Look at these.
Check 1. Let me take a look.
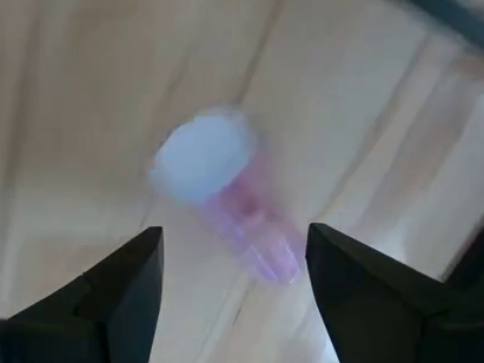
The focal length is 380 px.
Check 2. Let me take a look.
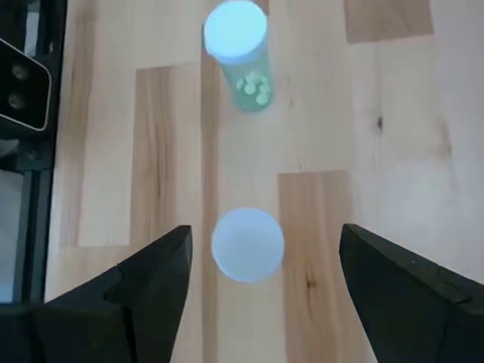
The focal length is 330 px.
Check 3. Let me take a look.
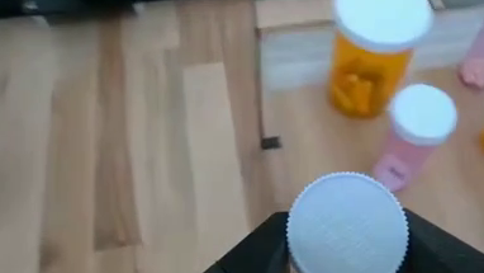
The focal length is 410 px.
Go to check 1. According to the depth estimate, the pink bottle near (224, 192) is 0.129 m from the camera.
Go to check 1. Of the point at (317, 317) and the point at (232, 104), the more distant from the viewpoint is the point at (317, 317).
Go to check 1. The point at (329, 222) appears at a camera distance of 0.161 m.
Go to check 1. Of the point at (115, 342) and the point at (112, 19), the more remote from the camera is the point at (112, 19).
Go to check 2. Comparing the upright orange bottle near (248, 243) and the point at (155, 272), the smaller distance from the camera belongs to the point at (155, 272).
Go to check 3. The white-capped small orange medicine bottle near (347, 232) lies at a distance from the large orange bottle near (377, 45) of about 0.119 m.
